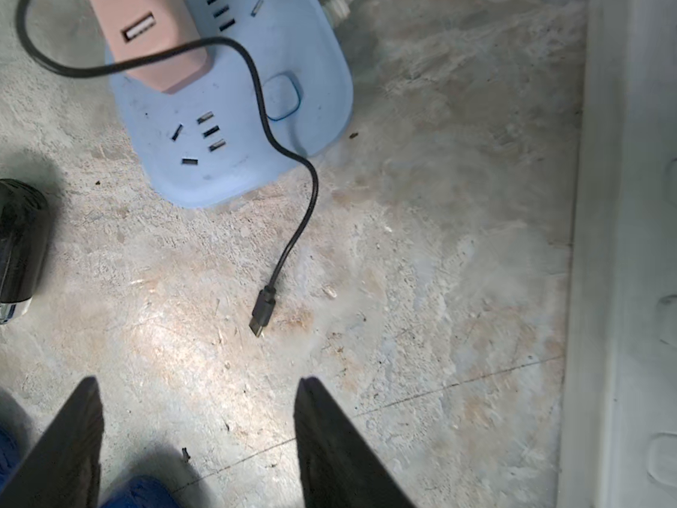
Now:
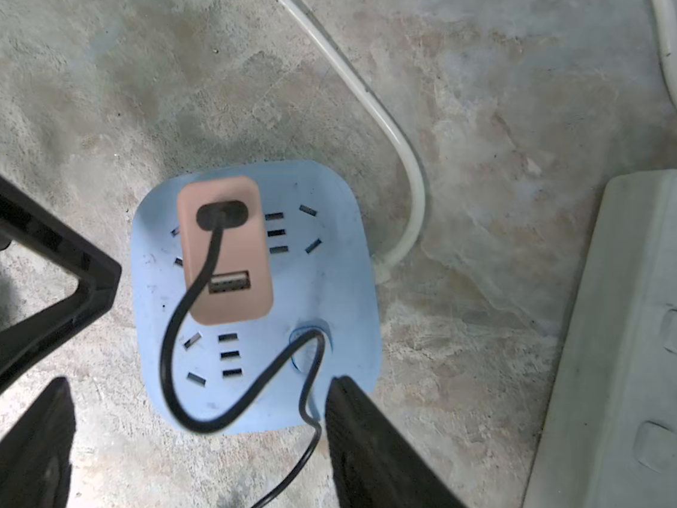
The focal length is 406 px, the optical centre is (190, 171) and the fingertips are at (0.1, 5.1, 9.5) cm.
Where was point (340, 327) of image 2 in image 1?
[302, 69]
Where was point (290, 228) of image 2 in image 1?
[232, 1]
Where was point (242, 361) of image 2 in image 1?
[222, 133]
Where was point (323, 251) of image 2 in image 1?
[266, 8]
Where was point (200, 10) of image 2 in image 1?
out of view
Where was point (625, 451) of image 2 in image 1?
[661, 63]
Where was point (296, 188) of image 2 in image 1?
out of view
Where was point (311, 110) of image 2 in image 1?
out of view
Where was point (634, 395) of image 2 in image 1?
out of view
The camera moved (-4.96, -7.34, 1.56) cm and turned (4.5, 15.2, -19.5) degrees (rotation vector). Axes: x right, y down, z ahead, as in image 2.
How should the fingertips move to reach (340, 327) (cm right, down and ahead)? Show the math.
Same point in image 1: (302, 69)
Lens distortion: small, but non-square pixels can throw off triangulation
Depth ≈ 15.9 cm
Right of the camera ≈ 5.9 cm
Down from the camera ≈ 5.7 cm
Offset = (right, down, depth) − fingertips = (5.9, 5.7, 15.9) − (0.1, 5.1, 9.5) = (5.8, 0.6, 6.4) cm
Between the fingers? no
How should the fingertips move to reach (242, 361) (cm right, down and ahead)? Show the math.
Same point in image 1: (222, 133)
Lens distortion: small
Corrected for the turn = (222, 133) rotated by (-4.5, -15.2, 19.5) degrees = (121, 159)
Parallax in y = 159 − 361 = -202 px
Pixels from centre = 159 − 171 = -12 px
Depth = (focal length × move down − pixels from centre × move ahead) ÷ parallax = (406 × (-7.34) − (-12) × 1.56) ÷ (-202) = (-2980.04 − (-18.72)) ÷ (-202) = -2961.32 ÷ (-202) = 14.7 cm
Right of the camera ≈ 1.9 cm
Down from the camera ≈ 6.4 cm
Offset = (right, down, depth) − fingertips = (1.9, 6.4, 14.7) − (0.1, 5.1, 9.5) = (1.8, 1.3, 5.2) cm
Between the fingers? no
